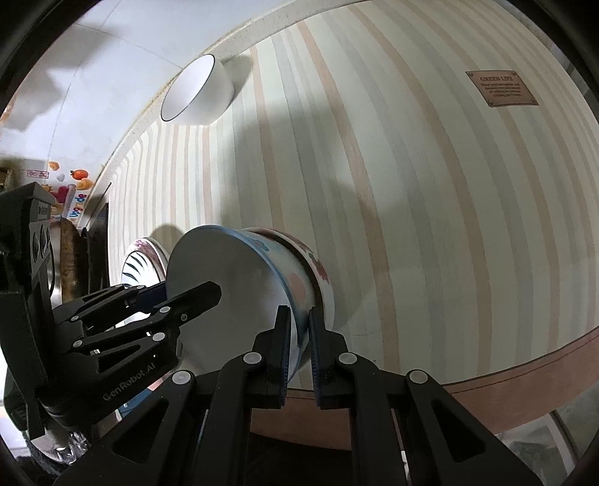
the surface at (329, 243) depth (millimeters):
201
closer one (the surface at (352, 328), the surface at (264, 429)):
surface at (352, 328)
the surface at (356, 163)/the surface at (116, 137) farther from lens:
surface at (116, 137)
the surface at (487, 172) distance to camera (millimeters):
137
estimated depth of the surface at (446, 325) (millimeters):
154
